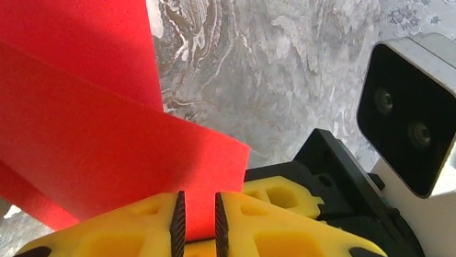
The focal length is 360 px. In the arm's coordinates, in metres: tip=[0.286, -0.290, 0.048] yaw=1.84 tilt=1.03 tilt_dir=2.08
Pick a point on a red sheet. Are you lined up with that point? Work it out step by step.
Red sheet: pixel (21, 15)
Going straight down, the gripper lands at: (103, 175)
Offset right in the picture ≈ -0.024 m
Offset up in the picture ≈ 0.051 m
Picture right, in the arm's axes = (cos(yaw), sin(yaw)) = (cos(1.84), sin(1.84)) = (-0.266, 0.964)
Picture up, in the arm's axes = (-sin(yaw), cos(yaw)) = (-0.964, -0.266)
Move = offset right * picture right + offset up * picture up = -0.024 * (-0.266, 0.964) + 0.051 * (-0.964, -0.266) = (-0.043, -0.037) m
Target = tip + move = (0.286, -0.290) + (-0.043, -0.037) = (0.243, -0.327) m
Length of the move = sqrt((-0.043)^2 + (-0.037)^2) = 0.057 m
Lined up (within 0.02 m)? 0.057 >= 0.02, so no
